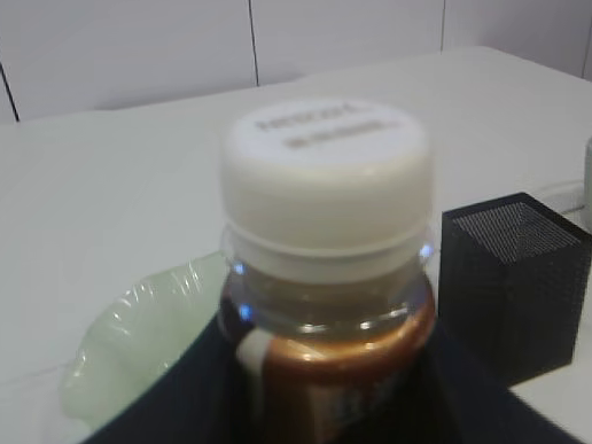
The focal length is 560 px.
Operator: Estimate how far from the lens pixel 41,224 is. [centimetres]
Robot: 65 centimetres
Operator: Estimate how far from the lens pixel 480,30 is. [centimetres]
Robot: 111 centimetres
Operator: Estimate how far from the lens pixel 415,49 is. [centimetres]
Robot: 109 centimetres
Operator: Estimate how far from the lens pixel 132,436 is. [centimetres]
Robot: 7 centimetres
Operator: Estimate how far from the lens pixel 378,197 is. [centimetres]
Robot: 7 centimetres
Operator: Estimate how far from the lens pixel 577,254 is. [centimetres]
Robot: 36 centimetres
